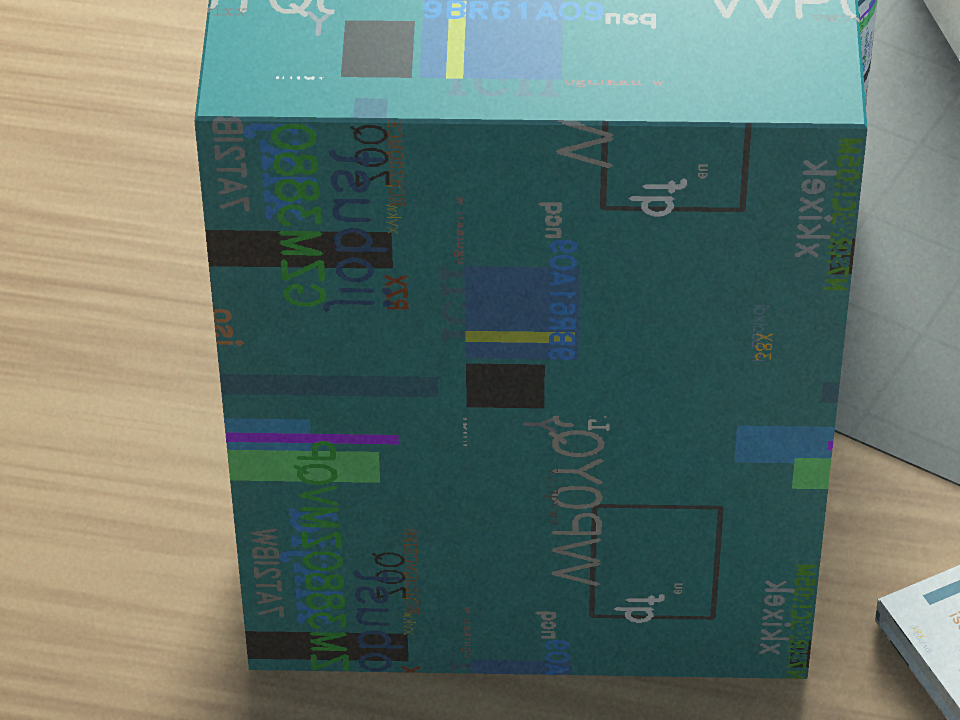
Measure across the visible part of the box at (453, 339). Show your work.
Physical size ≈ 15.4 cm
Edges: (216, 339), (844, 339)
Apparent size = 844 − 216 = 628 px
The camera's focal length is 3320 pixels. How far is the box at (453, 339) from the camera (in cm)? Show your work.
Depth = focal length × physical size / apparent size = 3320 × 15.4 / 628 = 81.4 cm
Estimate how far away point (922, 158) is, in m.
1.050
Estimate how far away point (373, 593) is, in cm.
89.1
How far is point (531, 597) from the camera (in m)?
0.890
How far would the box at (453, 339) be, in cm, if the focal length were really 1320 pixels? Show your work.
Depth = focal length × physical size / apparent size = 1320 × 15.4 / 628 = 32.4 cm
